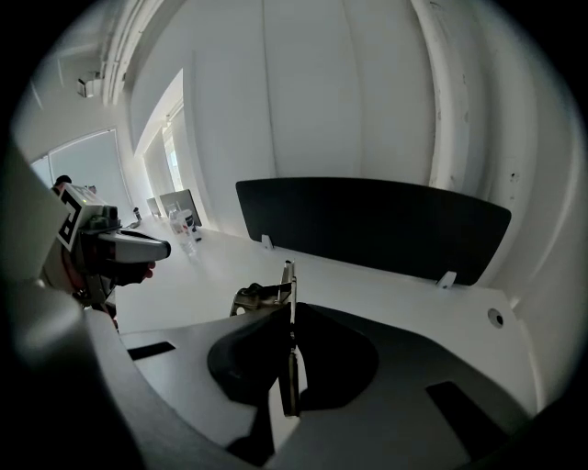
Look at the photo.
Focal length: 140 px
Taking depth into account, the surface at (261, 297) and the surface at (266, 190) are 0.350m apart.
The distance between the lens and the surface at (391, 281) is 0.338m.
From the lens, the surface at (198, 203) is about 0.795m away.
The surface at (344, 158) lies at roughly 0.379m from the camera.
